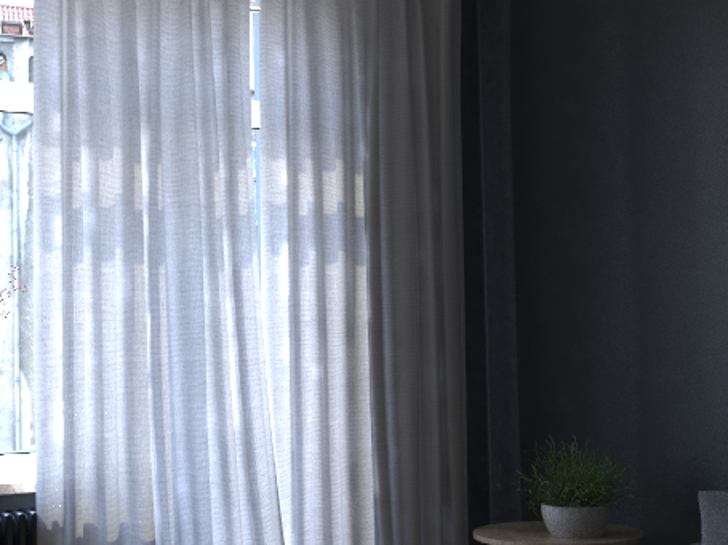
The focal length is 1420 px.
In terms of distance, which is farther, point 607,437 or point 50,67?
point 607,437

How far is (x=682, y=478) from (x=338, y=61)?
1992mm

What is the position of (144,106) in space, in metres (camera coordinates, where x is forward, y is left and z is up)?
(4.96, 0.77, 0.59)

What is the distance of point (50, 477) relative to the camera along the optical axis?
185 inches

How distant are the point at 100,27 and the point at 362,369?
1608 millimetres

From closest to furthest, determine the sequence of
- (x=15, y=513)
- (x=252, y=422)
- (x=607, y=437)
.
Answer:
1. (x=15, y=513)
2. (x=252, y=422)
3. (x=607, y=437)

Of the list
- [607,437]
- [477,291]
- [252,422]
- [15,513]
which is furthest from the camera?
[477,291]

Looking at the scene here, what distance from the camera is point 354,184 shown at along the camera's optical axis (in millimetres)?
5404

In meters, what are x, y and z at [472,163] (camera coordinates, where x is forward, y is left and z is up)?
(6.01, -0.45, 0.46)

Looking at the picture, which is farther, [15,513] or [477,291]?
[477,291]

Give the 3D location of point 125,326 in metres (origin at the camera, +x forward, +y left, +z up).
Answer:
(4.88, 0.83, -0.19)

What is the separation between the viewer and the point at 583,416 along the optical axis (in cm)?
553

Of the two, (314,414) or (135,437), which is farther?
(314,414)

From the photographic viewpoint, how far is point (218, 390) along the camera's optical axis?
5018 mm

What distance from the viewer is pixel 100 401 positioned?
15.7ft

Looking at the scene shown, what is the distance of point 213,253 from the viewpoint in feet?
16.5

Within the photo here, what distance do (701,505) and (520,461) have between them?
1.29m

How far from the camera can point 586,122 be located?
553cm

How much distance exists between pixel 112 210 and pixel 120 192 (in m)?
0.09

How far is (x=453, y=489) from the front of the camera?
221 inches

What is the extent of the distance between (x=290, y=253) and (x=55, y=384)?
1.04 meters

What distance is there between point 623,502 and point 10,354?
2.21 meters

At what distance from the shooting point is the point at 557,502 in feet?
16.4
